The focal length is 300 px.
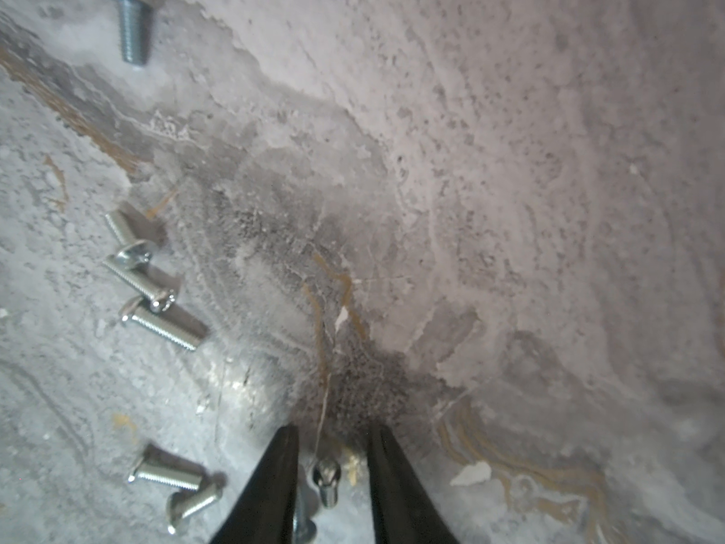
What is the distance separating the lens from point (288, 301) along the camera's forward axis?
92 mm

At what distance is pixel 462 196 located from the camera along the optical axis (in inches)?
3.51

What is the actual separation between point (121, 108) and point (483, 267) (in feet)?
0.378

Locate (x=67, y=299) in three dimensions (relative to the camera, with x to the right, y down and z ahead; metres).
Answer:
(-0.096, 0.008, 0.090)

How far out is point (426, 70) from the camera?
85 mm

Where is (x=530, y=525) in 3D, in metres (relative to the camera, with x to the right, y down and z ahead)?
(0.052, 0.075, 0.103)

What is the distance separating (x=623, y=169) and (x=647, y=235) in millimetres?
19

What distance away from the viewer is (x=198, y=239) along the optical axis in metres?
0.089

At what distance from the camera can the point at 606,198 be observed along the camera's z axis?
0.090m

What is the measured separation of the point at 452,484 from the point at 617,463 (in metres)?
0.049

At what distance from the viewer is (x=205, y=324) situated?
0.302ft

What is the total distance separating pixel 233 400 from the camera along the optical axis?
0.313 ft

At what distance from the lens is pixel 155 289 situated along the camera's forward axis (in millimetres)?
86

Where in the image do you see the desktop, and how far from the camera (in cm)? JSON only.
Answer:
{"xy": [530, 189], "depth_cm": 8.9}

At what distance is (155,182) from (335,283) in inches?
2.42
